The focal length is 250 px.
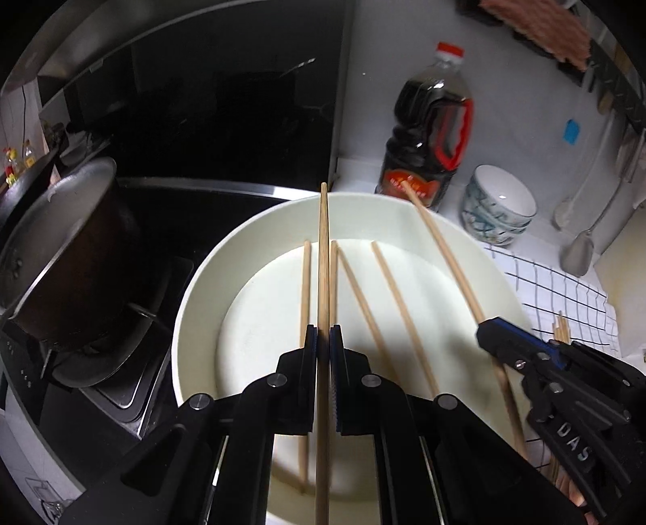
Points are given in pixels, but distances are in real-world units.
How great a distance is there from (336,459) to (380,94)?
0.43 metres

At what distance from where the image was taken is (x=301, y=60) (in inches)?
8.23

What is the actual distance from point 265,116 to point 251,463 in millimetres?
346

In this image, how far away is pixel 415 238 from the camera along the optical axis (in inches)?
10.28

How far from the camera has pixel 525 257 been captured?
30.5cm

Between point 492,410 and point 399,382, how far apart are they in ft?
0.33

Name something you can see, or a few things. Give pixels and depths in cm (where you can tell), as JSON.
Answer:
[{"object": "dark sauce bottle", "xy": [429, 129], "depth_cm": 23.6}, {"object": "spatula", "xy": [579, 250]}, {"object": "large cream bowl", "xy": [201, 282], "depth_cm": 17.5}, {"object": "lid", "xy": [22, 187]}]

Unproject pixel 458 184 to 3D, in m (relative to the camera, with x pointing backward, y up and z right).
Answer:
(-0.368, 0.150, 0.237)

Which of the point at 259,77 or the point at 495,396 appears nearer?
the point at 495,396

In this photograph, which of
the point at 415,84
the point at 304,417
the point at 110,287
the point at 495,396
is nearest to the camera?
the point at 304,417

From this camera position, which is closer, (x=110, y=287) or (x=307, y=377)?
(x=307, y=377)

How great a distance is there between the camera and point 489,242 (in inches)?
12.33

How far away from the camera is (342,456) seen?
14.9cm

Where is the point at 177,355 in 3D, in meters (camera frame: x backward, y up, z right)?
(-0.133, -0.055, -0.094)

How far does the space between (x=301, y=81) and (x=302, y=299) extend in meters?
0.25

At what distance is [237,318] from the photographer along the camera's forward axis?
21.4 centimetres

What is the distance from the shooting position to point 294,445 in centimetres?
15.4

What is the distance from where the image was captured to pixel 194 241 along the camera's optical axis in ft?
0.99
